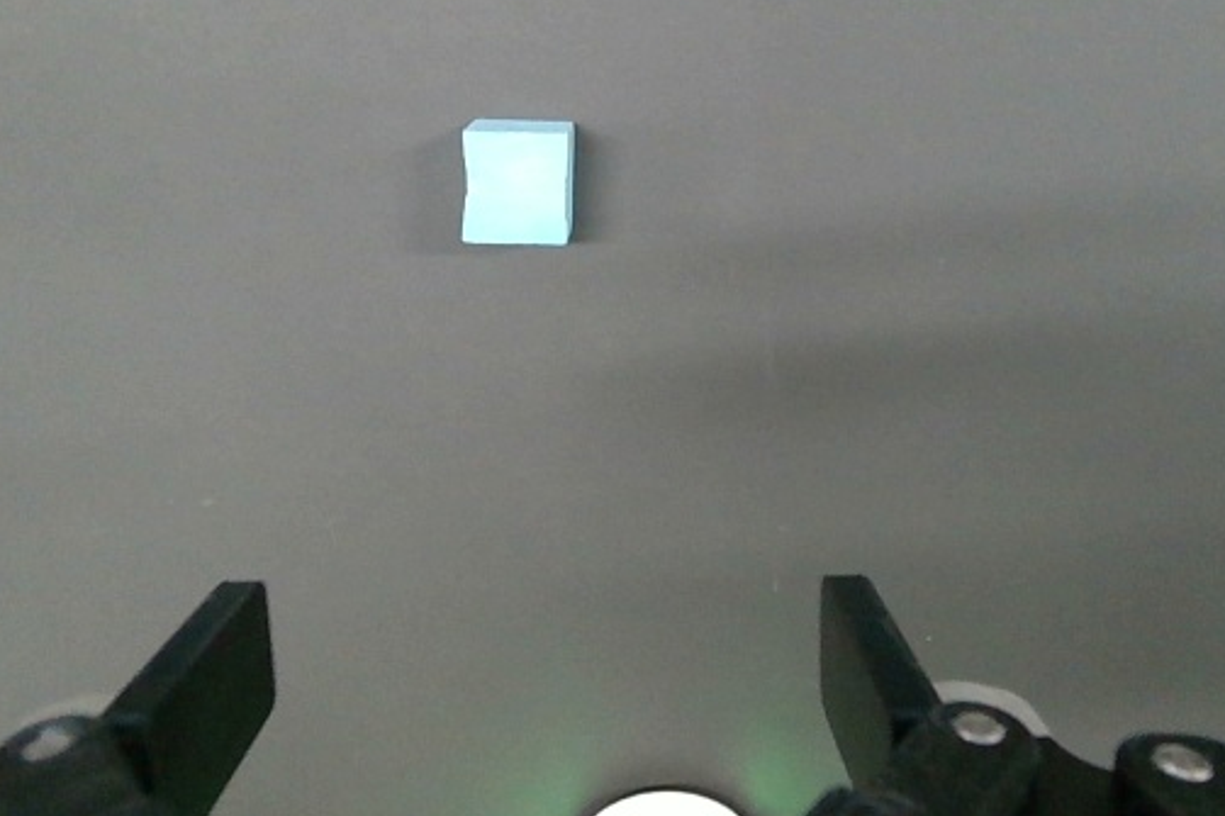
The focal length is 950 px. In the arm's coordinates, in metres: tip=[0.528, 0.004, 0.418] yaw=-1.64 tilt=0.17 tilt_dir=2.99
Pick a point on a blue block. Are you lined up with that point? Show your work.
Blue block: pixel (517, 157)
Spot straight below the gripper: (601, 209)
Offset right in the picture ≈ -0.043 m
Offset up in the picture ≈ 0.040 m
Picture right, in the arm's axes = (cos(yaw), sin(yaw)) = (cos(-1.64), sin(-1.64)) = (-0.069, -0.998)
Picture up, in the arm's axes = (-sin(yaw), cos(yaw)) = (0.998, -0.069)
Move = offset right · picture right + offset up · picture up = -0.043 · (-0.069, -0.998) + 0.040 · (0.998, -0.069) = (0.043, 0.040) m
New position = tip + move = (0.528, 0.004) + (0.043, 0.040) = (0.571, 0.044) m
Length of the move = √(0.043² + 0.040²) = 0.059 m
Lined up (within 0.02 m)? 0.059 ≥ 0.02, so no
